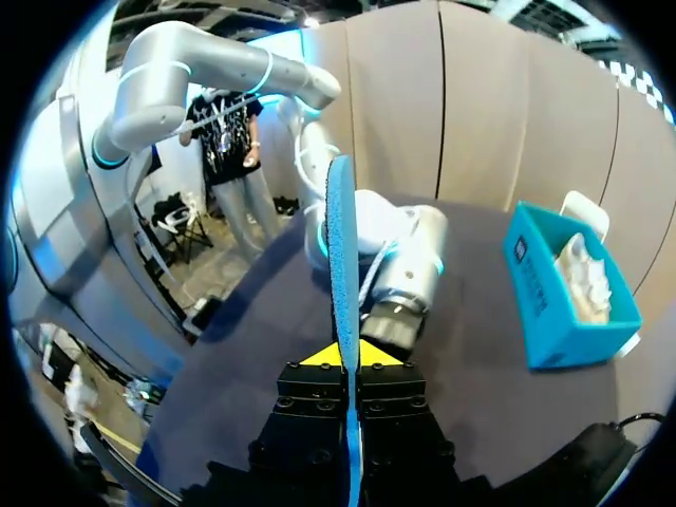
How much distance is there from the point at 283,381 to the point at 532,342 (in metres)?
0.431

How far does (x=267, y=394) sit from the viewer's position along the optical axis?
29.1cm

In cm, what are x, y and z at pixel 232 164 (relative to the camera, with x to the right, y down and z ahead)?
(-75.0, -59.6, 115.1)

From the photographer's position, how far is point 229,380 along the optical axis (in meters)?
0.302

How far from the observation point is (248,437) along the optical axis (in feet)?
0.750

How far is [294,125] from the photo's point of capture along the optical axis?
0.427 metres

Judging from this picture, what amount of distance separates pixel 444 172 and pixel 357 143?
784 mm

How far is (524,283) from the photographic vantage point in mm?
372

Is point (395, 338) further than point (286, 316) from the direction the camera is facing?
No

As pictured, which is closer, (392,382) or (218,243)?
(392,382)

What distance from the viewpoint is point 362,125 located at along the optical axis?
1.554 metres

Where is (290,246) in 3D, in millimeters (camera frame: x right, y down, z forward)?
(-167, -35, 581)

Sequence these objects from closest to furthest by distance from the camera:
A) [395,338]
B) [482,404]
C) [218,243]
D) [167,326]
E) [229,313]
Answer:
[395,338] < [482,404] < [229,313] < [167,326] < [218,243]

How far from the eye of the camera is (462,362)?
0.314 metres

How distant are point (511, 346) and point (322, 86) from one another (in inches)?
26.68

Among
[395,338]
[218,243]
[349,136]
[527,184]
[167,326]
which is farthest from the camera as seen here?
[218,243]

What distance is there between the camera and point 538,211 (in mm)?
425

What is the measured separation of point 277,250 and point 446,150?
1.268 meters

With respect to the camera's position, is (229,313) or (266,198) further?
(266,198)

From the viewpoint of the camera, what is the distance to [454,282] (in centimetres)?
45.1

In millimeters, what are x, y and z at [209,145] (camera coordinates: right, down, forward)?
(-887, -708, 1031)

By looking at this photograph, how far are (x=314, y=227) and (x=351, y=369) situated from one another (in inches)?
12.98

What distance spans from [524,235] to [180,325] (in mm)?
1160
